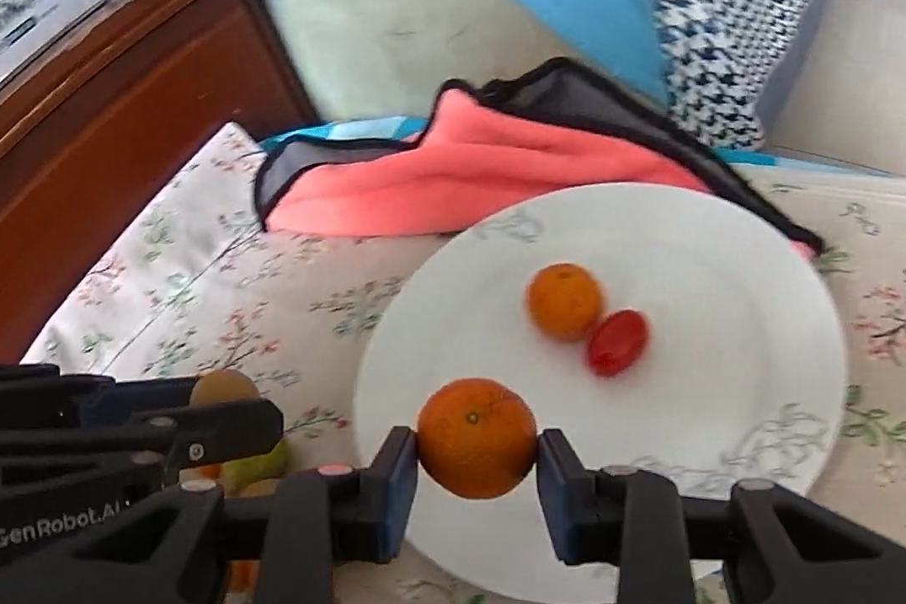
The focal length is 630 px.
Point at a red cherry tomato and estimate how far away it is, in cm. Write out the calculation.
Location: (615, 341)
Opposite edges: (590, 370), (643, 317)
Apparent size = √((643 - 590)² + (370 - 317)²) = 75 px
True size ≈ 3.0 cm
Depth = focal length · true size / apparent size = 630 · 3.0 / 75 = 25.2 cm
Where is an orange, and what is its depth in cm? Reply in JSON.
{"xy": [476, 436], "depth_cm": 13.6}
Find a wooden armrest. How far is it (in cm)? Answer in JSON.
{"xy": [87, 133], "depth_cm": 36.8}
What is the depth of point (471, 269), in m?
0.31
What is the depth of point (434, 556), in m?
0.21
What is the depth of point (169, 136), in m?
0.43
